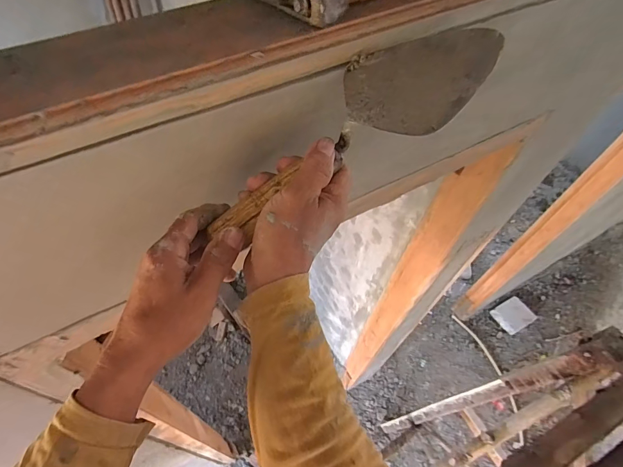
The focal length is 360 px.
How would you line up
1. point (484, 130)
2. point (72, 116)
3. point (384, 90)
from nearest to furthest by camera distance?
point (72, 116), point (384, 90), point (484, 130)

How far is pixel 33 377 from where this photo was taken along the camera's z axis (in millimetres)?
375

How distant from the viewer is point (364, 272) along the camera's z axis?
152.3 centimetres

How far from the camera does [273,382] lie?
0.847 feet

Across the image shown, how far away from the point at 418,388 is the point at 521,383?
1.429 metres

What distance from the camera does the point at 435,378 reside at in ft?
7.981

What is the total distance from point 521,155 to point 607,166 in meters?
1.082

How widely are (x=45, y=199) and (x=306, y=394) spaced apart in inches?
9.18

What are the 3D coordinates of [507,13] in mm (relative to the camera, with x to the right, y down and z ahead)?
(185, -210, 364)

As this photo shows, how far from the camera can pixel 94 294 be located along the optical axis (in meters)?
0.343

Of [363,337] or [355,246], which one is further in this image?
[363,337]

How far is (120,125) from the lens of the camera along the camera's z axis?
0.756 ft

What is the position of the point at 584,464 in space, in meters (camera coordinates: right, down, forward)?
(0.479, 0.409, 0.689)

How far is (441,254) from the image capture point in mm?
984

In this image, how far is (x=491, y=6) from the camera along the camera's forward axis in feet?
1.124

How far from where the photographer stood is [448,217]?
898mm

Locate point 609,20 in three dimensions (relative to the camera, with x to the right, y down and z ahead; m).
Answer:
(0.365, -0.264, 0.485)

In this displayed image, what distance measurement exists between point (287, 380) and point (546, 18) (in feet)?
1.466

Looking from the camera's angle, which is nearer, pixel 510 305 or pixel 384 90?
pixel 384 90

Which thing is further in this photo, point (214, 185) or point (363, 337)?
point (363, 337)

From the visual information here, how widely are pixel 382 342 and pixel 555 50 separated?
1258 millimetres

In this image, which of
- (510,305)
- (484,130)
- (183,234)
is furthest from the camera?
(510,305)

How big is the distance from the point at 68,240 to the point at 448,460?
3.428 feet
